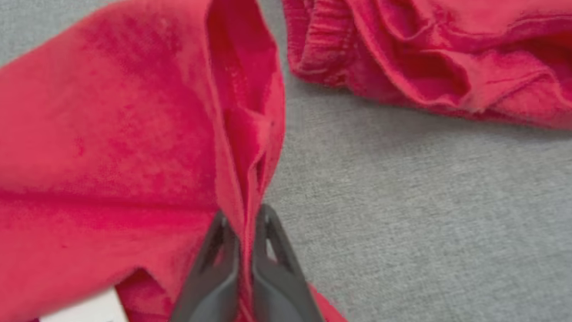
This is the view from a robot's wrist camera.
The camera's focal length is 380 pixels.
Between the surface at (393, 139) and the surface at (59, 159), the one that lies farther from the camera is the surface at (393, 139).
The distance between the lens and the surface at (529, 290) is 6 inches.
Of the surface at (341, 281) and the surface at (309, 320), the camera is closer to the surface at (309, 320).
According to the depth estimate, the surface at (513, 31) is 6 inches from the camera.
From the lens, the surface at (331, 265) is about 5 inches away.
